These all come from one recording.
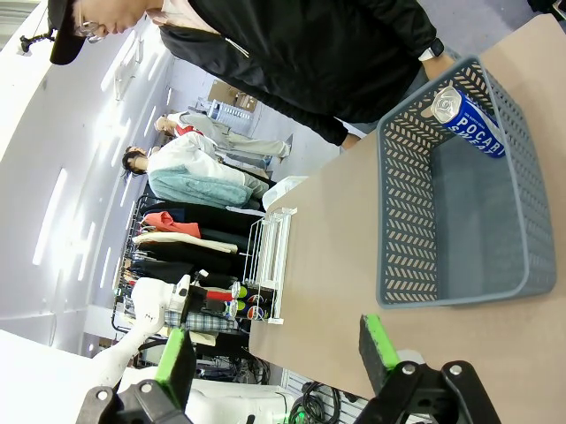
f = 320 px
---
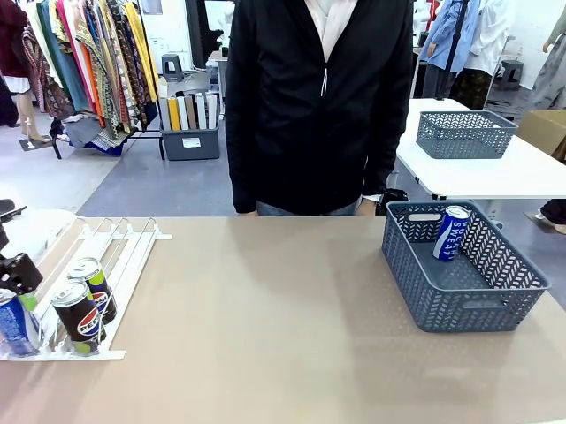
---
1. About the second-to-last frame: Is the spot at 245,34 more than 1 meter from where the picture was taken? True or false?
False
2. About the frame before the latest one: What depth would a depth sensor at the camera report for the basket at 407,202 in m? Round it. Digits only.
0.49
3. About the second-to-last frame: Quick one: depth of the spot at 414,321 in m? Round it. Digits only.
0.50
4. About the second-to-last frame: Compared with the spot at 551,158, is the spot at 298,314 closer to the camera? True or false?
False
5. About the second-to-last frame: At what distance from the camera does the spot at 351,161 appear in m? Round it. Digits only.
0.83
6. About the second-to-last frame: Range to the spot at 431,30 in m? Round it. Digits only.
0.53
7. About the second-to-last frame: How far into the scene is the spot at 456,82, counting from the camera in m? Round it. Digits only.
0.39
